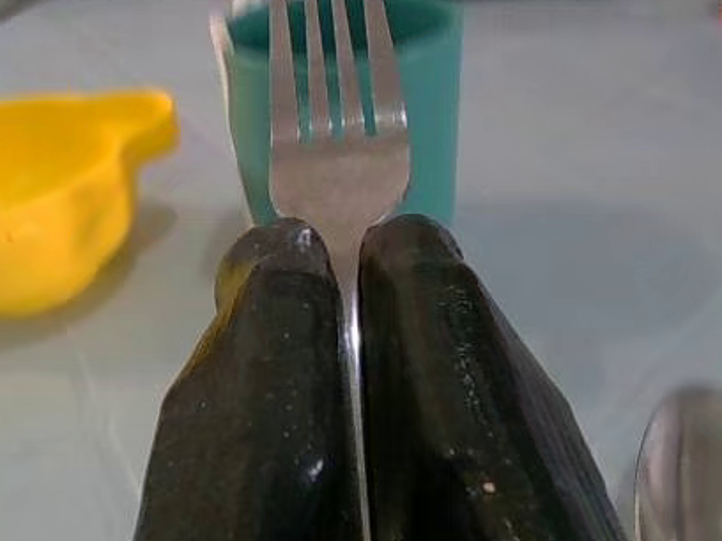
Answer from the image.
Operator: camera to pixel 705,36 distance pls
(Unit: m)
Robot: 0.456 m.
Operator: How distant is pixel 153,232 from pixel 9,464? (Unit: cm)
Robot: 12.4 cm.
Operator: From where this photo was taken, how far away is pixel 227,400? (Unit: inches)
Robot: 2.4 in.
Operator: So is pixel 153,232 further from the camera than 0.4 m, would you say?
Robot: No.
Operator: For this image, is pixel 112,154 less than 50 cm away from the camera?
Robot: Yes.
